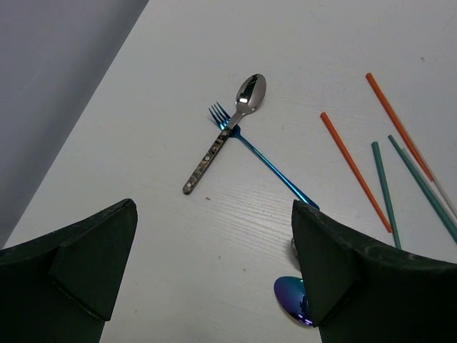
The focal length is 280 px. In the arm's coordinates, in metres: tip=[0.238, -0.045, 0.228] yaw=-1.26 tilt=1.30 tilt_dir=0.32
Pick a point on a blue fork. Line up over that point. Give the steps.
Blue fork: at (221, 117)
Going straight down, the gripper lands at: (227, 259)
Gap right in the image ≈ -0.008 m
Gap up in the image ≈ 0.210 m
Image right, in the arm's axes = (cos(yaw), sin(yaw)) = (cos(-1.26), sin(-1.26)) = (0.306, -0.952)
Image up, in the arm's axes = (-sin(yaw), cos(yaw)) = (0.952, 0.306)
Move = gap right · image right + gap up · image up = -0.008 · (0.306, -0.952) + 0.210 · (0.952, 0.306) = (0.197, 0.072) m
New position = tip + move = (0.238, -0.045) + (0.197, 0.072) = (0.435, 0.027) m
Length of the move = √(0.197² + 0.072²) = 0.210 m
Lined up before moving (within 0.02 m)? 0.210 ≥ 0.02, so no
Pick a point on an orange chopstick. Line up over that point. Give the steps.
Orange chopstick: at (372, 81)
Going straight down, the gripper lands at: (227, 259)
Gap right in the image ≈ 0.226 m
Gap up in the image ≈ 0.262 m
Image right, in the arm's axes = (cos(yaw), sin(yaw)) = (cos(-1.26), sin(-1.26)) = (0.306, -0.952)
Image up, in the arm's axes = (-sin(yaw), cos(yaw)) = (0.952, 0.306)
Move = gap right · image right + gap up · image up = 0.226 · (0.306, -0.952) + 0.262 · (0.952, 0.306) = (0.319, -0.135) m
New position = tip + move = (0.238, -0.045) + (0.319, -0.135) = (0.557, -0.180) m
Length of the move = √(0.319² + (-0.135)²) = 0.346 m
Lined up before moving (within 0.02 m)? 0.346 ≥ 0.02, so no
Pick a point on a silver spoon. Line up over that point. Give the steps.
Silver spoon: at (251, 93)
Going straight down, the gripper lands at: (227, 259)
Gap right in the image ≈ 0.038 m
Gap up in the image ≈ 0.237 m
Image right, in the arm's axes = (cos(yaw), sin(yaw)) = (cos(-1.26), sin(-1.26)) = (0.306, -0.952)
Image up, in the arm's axes = (-sin(yaw), cos(yaw)) = (0.952, 0.306)
Move = gap right · image right + gap up · image up = 0.038 · (0.306, -0.952) + 0.237 · (0.952, 0.306) = (0.237, 0.036) m
New position = tip + move = (0.238, -0.045) + (0.237, 0.036) = (0.475, -0.009) m
Length of the move = √(0.237² + 0.036²) = 0.240 m
Lined up before moving (within 0.02 m)? 0.240 ≥ 0.02, so no
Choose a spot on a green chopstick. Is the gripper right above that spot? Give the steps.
Green chopstick: at (375, 146)
Going straight down, the gripper lands at: (227, 259)
Gap right in the image ≈ 0.208 m
Gap up in the image ≈ 0.150 m
Image right, in the arm's axes = (cos(yaw), sin(yaw)) = (cos(-1.26), sin(-1.26)) = (0.306, -0.952)
Image up, in the arm's axes = (-sin(yaw), cos(yaw)) = (0.952, 0.306)
Move = gap right · image right + gap up · image up = 0.208 · (0.306, -0.952) + 0.150 · (0.952, 0.306) = (0.206, -0.152) m
New position = tip + move = (0.238, -0.045) + (0.206, -0.152) = (0.444, -0.197) m
Length of the move = √(0.206² + (-0.152)²) = 0.256 m
Lined up (within 0.02 m)? 0.256 ≥ 0.02, so no
